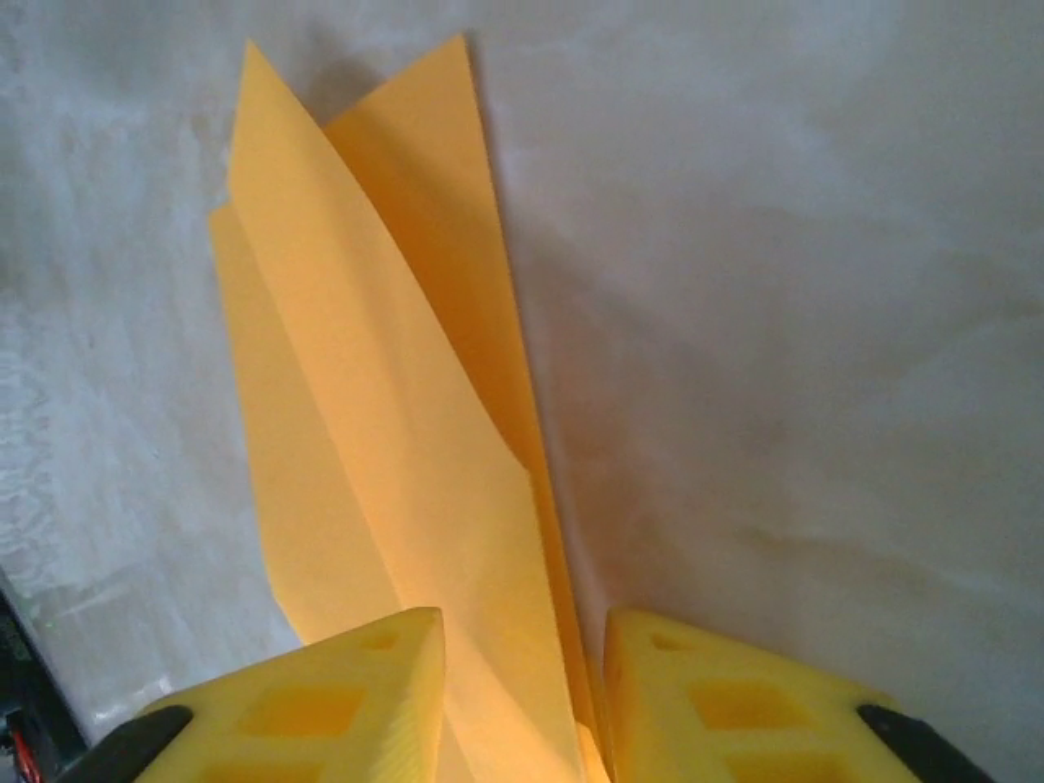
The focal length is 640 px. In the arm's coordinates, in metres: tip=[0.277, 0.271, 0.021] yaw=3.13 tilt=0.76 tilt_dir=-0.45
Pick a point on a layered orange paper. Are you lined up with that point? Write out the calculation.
Layered orange paper: at (403, 496)
Spot straight below the gripper: (563, 618)
Gap right in the picture ≈ -0.036 m
Gap up in the picture ≈ 0.013 m
Picture right, in the arm's axes = (cos(yaw), sin(yaw)) = (cos(3.13), sin(3.13)) = (-1.000, 0.012)
Picture up, in the arm's axes = (-sin(yaw), cos(yaw)) = (-0.012, -1.000)
Move = gap right * picture right + gap up * picture up = -0.036 * (-1.000, 0.012) + 0.013 * (-0.012, -1.000) = (0.036, -0.013) m
Target = tip + move = (0.277, 0.271) + (0.036, -0.013) = (0.313, 0.258) m
Distance to move = sqrt(0.036^2 + (-0.013)^2) = 0.038 m
Lined up (within 0.02 m)? 0.038 >= 0.02, so no
